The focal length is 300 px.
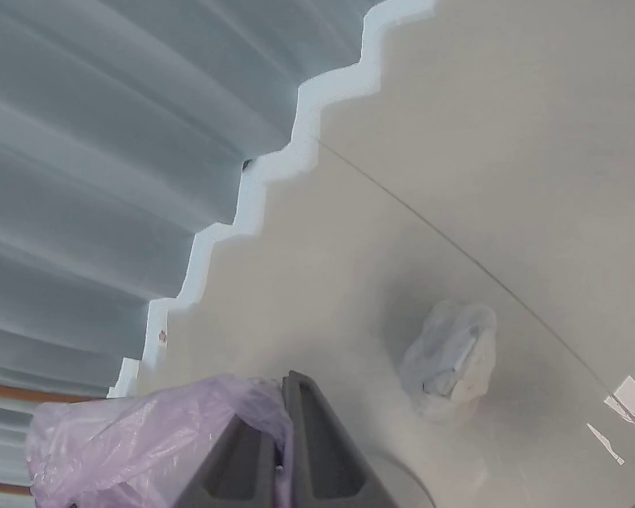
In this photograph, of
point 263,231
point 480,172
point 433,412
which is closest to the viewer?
point 433,412

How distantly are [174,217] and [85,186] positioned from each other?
0.183 metres

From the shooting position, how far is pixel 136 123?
39.6 cm

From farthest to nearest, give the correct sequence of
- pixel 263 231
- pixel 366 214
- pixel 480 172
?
1. pixel 263 231
2. pixel 366 214
3. pixel 480 172

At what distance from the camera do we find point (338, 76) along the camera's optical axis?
1.573ft

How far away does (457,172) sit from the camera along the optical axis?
32.3 centimetres

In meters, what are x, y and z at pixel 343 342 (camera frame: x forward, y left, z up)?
(0.353, -0.032, -0.106)

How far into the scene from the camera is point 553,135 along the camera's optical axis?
25.9cm

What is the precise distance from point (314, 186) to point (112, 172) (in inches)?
13.26

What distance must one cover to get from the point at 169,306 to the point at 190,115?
16.53 inches

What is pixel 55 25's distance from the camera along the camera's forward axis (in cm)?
25.0

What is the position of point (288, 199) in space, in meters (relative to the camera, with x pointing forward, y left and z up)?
(0.478, 0.047, 0.089)

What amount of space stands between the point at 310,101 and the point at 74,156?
16.76 inches

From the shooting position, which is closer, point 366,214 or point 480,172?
point 480,172

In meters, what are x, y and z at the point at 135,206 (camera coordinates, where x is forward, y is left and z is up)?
(0.508, 0.352, 0.089)

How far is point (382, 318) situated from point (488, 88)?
0.309 m

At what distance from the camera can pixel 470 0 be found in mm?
339

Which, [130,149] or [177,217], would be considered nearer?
[130,149]

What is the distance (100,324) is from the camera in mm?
573

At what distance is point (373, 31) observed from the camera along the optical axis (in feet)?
1.493

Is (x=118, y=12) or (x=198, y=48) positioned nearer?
(x=118, y=12)

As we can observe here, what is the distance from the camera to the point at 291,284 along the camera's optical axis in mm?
424

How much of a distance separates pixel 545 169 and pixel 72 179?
69.9cm
